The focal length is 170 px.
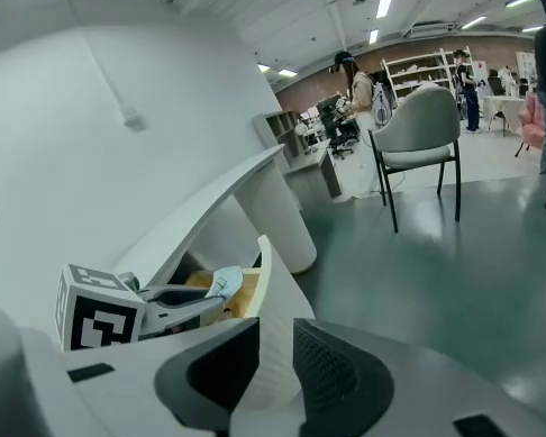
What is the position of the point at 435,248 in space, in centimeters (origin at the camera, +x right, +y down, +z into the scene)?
(89.8, 14.8, 71.3)

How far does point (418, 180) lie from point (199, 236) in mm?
1961

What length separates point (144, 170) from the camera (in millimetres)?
756

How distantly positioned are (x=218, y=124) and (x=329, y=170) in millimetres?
1367

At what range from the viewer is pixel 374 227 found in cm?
108.8

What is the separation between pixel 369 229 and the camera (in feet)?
3.615

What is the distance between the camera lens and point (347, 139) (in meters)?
3.890

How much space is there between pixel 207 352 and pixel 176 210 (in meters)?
0.815

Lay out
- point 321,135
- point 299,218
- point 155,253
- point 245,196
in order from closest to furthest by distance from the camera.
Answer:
point 155,253
point 245,196
point 299,218
point 321,135

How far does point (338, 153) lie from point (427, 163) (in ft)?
10.576

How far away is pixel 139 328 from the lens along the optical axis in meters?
0.108

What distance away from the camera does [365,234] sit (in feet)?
3.543

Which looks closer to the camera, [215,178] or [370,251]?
[370,251]

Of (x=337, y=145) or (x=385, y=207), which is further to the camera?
(x=337, y=145)

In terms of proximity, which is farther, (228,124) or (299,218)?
(228,124)

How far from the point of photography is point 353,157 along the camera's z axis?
3131 mm

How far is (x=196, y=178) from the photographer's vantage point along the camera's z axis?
3.304 feet

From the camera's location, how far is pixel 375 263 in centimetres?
85.6

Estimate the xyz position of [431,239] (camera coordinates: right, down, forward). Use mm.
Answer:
(925, 104, 767)

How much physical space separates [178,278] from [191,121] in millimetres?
1038

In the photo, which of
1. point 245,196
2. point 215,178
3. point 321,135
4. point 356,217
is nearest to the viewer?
point 245,196

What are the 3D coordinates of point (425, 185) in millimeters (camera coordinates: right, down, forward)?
(1345, -320, 1208)

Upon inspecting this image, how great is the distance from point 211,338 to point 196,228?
1.013 feet
